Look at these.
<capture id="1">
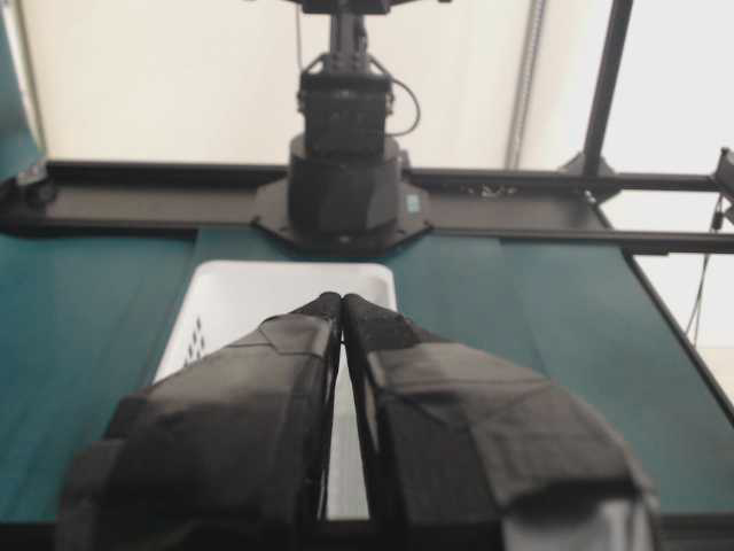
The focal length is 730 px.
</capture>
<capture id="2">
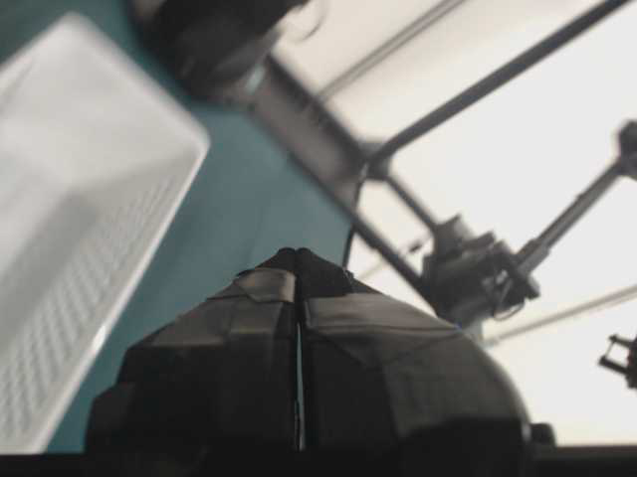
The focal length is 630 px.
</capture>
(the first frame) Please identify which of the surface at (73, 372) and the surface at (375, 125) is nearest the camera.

surface at (73, 372)

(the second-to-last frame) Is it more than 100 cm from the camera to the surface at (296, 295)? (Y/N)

N

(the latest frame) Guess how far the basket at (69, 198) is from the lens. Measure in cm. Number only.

52.3

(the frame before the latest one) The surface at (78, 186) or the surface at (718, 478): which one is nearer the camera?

surface at (718, 478)

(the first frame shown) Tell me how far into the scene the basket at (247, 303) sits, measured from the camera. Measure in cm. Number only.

53.0

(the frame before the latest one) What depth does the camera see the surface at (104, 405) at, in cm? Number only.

55.1

